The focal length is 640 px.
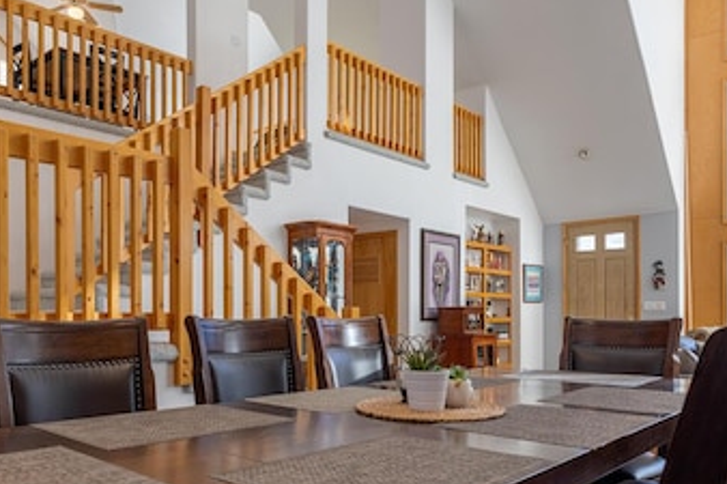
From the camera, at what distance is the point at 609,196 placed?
851 cm

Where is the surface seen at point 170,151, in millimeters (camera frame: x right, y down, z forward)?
(-884, -402, 2910)

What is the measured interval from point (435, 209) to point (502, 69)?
2125 millimetres

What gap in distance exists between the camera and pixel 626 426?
4.56 feet

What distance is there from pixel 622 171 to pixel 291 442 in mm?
7733

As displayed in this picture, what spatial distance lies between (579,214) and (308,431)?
8.16 meters

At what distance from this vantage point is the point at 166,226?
9.92 feet

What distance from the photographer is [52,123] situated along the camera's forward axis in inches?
197

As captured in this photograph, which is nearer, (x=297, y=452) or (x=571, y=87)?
(x=297, y=452)

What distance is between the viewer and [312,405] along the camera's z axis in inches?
65.0

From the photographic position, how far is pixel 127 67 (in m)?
5.75

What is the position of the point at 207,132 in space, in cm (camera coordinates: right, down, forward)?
(-106, -72, 434)

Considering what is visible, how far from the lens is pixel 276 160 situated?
5.21m

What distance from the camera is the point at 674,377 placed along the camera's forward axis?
2.60 meters

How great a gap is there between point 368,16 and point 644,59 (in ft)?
10.3

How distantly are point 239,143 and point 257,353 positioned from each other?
3128 mm

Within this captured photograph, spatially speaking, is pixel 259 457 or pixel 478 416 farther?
pixel 478 416

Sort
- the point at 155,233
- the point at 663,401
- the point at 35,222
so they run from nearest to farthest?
1. the point at 663,401
2. the point at 35,222
3. the point at 155,233

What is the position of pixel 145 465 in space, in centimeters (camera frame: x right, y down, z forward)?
(-35, 36, 97)

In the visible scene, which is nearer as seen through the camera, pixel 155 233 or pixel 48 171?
pixel 155 233

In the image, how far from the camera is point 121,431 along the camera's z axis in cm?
125

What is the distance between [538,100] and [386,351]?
19.6 ft

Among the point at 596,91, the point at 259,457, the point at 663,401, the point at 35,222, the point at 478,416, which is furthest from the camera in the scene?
the point at 596,91
